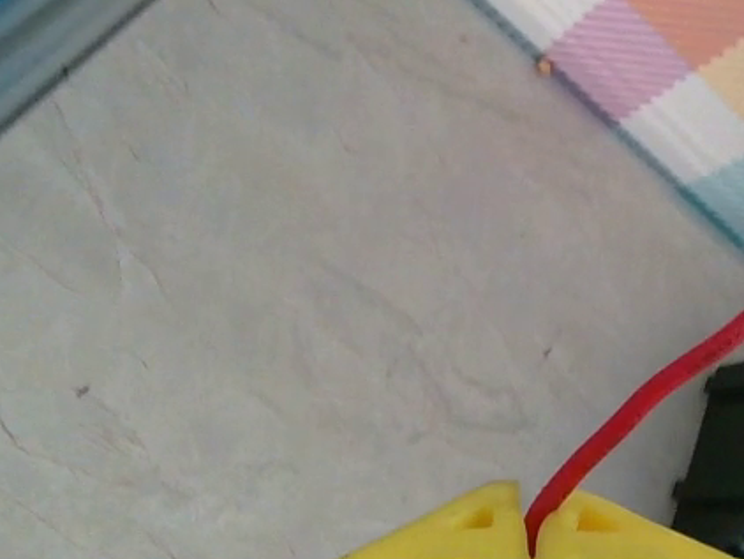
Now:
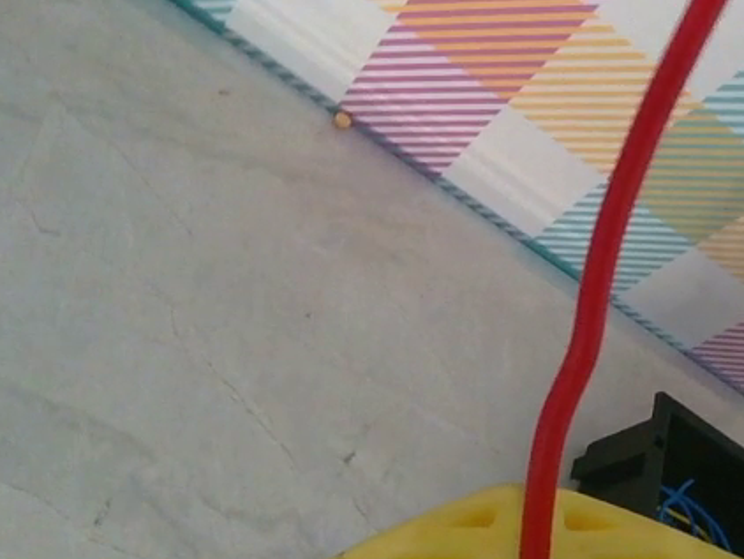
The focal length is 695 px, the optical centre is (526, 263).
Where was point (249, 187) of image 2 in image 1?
[481, 124]
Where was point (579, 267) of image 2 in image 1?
[723, 216]
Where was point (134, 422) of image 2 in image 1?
[409, 305]
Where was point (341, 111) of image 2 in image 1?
[544, 59]
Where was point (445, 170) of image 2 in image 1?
[624, 119]
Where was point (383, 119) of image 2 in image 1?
[580, 70]
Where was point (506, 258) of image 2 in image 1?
[667, 202]
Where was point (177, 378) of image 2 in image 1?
[435, 275]
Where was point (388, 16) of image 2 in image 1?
out of view
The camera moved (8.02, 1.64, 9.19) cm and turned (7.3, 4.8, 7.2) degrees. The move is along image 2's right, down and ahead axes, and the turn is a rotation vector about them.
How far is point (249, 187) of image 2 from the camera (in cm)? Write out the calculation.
Same point in image 1: (481, 124)
Lens distortion: small
With the camera's turn undone = (481, 124) rotated by (-7.3, -4.8, -7.2) degrees = (412, 223)
Disparity in x = 412 - 249 = 163 px
Pixels from centre = 412 - 526 = -114 px
Depth = (focal length * move right - pixels from centre * move ahead) / disparity = (695 * 8.02 - (-114) * 9.19) / 163 = (5573.9 - (-1047.66)) / 163 = 6621.56 / 163 = 40.6 cm
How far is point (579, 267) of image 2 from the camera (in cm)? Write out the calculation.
Same point in image 1: (723, 216)
Lens distortion: small
With the camera's turn undone = (723, 216) rotated by (-7.3, -4.8, -7.2) degrees = (659, 284)
Disparity in x = 659 - 579 = 80 px
Pixels from centre = 659 - 526 = 133 px
Depth = (focal length * move right - pixels from centre * move ahead) / disparity = (695 * 8.02 - 133 * 9.19) / 80 = (5573.9 - 1222.27) / 80 = 4351.63 / 80 = 54.4 cm
